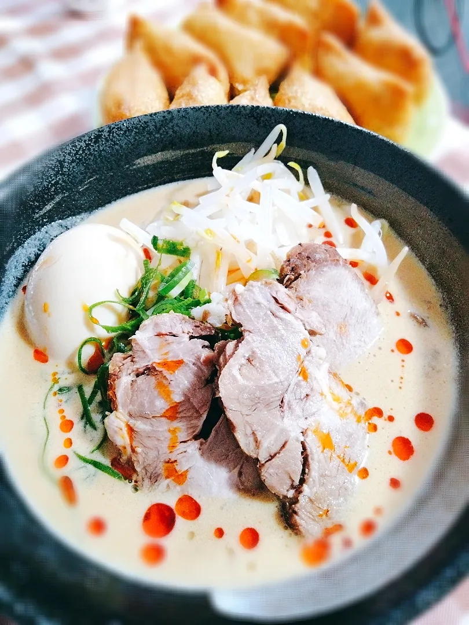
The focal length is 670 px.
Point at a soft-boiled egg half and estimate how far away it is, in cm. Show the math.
Pixel: (79, 287)
Endpoints: (38, 348), (119, 230)
Span in pixels = √((119 - 38)² + (348 - 230)²) = 143 px
True span ≈ 5.3 cm
Depth = focal length · true span / span in pixels = 670 · 5.3 / 143 = 24.8 cm
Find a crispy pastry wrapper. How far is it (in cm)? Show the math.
Pixel: (367, 89)
Endpoints: (318, 46), (408, 129)
Span in pixels = √((408 - 318)² + (129 - 46)²) = 122 px
True span ≈ 6.2 cm
Depth = focal length · true span / span in pixels = 670 · 6.2 / 122 = 34.0 cm
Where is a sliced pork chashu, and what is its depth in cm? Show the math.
Pixel: (291, 407)
Endpoints: (254, 283), (327, 523)
Span in pixels = √((327 - 254)² + (523 - 283)²) = 251 px
True span ≈ 8.1 cm
Depth = focal length · true span / span in pixels = 670 · 8.1 / 251 = 21.6 cm
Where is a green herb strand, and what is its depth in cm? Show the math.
Pixel: (101, 467)
Endpoints: (73, 452), (124, 478)
Span in pixels = √((124 - 73)² + (478 - 452)²) = 57 px
True span ≈ 2.0 cm
Depth = focal length · true span / span in pixels = 670 · 2.0 / 57 = 23.5 cm
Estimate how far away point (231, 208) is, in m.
0.29
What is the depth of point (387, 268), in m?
0.27
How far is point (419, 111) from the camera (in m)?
0.33
